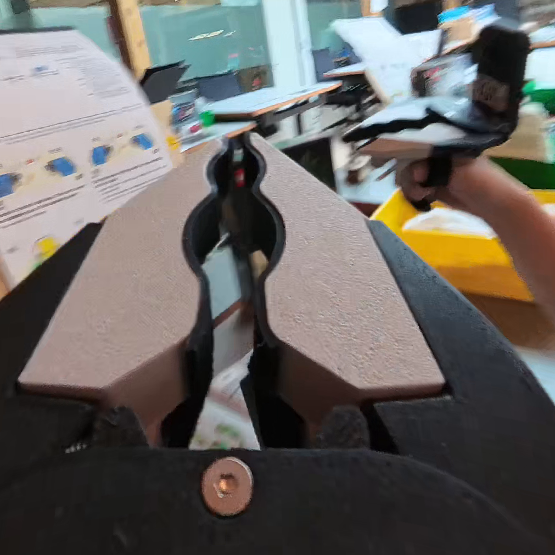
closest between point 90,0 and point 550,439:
point 550,439
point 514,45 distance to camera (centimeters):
36.7
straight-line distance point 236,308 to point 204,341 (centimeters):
70.6
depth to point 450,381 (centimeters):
7.2
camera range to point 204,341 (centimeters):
7.7
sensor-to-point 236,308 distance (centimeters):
77.9
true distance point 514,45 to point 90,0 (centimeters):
496.6
